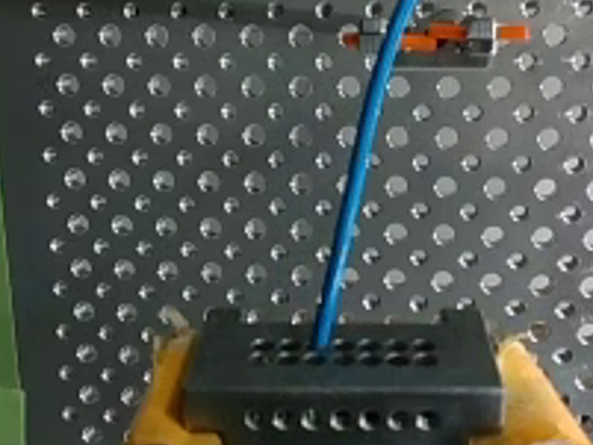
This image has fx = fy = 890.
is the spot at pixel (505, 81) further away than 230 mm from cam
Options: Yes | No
Yes
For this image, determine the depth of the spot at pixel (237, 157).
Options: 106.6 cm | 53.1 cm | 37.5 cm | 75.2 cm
37.5 cm
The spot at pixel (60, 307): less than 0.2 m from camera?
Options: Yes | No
No
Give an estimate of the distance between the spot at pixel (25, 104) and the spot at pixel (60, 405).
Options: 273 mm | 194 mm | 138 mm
138 mm
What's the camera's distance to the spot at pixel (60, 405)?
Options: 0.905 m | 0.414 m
0.414 m
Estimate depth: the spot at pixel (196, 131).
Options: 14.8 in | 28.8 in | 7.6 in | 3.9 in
14.8 in
